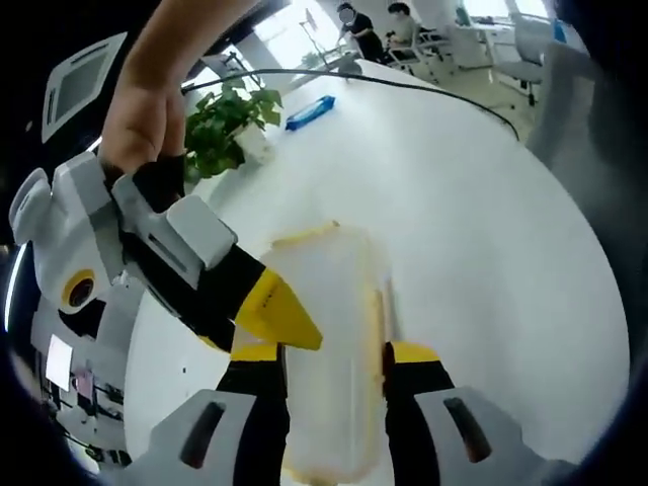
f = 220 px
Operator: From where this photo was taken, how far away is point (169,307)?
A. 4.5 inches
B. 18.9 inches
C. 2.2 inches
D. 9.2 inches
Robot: A
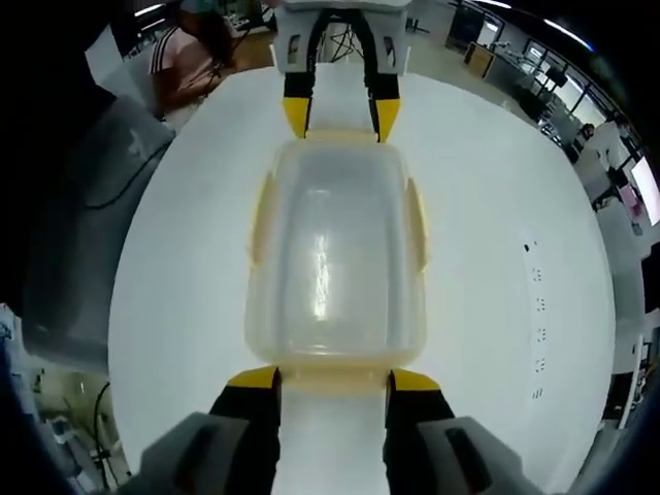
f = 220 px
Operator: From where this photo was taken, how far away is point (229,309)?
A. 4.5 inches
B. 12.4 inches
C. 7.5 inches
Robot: C
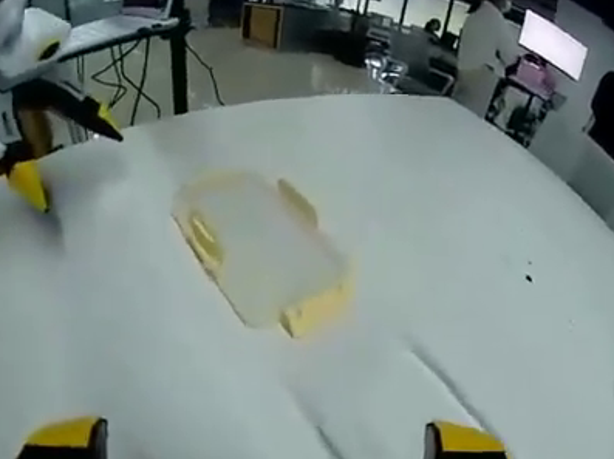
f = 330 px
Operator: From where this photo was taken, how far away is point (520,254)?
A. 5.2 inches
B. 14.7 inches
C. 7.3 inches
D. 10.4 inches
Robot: B
